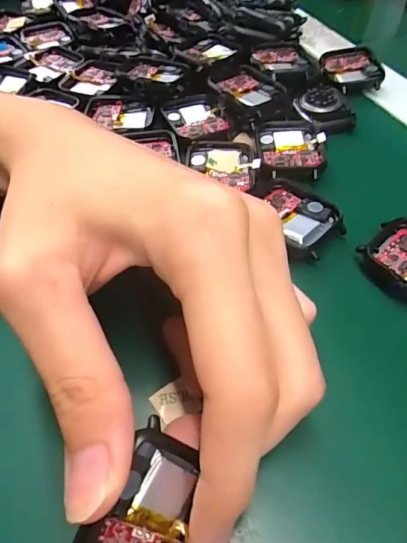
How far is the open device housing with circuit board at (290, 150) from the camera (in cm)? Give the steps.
Opposite edges: (256, 150), (325, 150)
True size: about 3.8 cm
Size in pixels = 325 - 256 = 69 px
Focal length: about 420 px
Depth = focal length * true size / size in pixels = 420 * 3.8 / 69 = 23.1 cm
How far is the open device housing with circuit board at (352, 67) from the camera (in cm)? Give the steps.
Opposite edges: (320, 70), (384, 70)
True size: about 4.4 cm
Size in pixels = 384 - 320 = 64 px
Depth = focal length * true size / size in pixels = 420 * 4.4 / 64 = 28.9 cm
